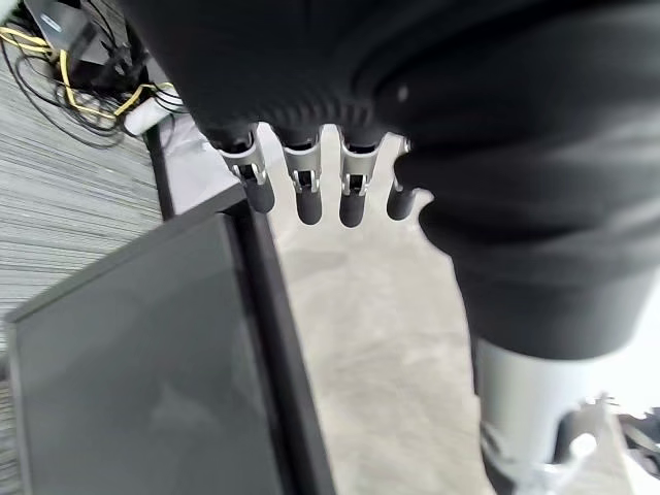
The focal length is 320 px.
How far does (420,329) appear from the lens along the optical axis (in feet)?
0.654

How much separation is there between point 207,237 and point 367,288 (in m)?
0.144

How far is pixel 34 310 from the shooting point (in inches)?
13.67

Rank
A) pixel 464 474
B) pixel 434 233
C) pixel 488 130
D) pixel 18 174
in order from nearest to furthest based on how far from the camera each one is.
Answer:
pixel 488 130, pixel 434 233, pixel 464 474, pixel 18 174

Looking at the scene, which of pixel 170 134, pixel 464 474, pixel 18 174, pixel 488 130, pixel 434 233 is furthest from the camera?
pixel 170 134

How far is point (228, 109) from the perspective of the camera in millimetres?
74

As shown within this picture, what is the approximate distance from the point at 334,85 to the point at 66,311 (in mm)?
381

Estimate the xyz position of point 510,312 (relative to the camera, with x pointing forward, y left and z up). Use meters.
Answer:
(0.067, -0.037, -0.009)

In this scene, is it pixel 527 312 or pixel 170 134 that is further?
pixel 170 134

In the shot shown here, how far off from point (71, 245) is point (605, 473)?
2.746ft

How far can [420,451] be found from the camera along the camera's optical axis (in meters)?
0.193

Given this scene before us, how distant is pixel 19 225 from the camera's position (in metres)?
0.573

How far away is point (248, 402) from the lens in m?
0.238

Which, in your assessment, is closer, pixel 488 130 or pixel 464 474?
pixel 488 130

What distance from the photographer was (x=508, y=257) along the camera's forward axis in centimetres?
6.0

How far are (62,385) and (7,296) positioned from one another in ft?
1.166

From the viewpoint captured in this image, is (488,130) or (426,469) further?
(426,469)

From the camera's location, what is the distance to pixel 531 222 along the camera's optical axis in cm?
5.5

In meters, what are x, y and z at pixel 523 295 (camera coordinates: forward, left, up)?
(0.063, -0.037, -0.005)

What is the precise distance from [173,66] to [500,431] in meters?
0.115

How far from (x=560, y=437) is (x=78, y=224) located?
2.774 ft

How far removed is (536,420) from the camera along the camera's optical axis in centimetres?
7.7

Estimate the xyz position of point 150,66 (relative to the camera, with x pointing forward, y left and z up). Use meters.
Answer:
(0.917, 0.532, 0.583)
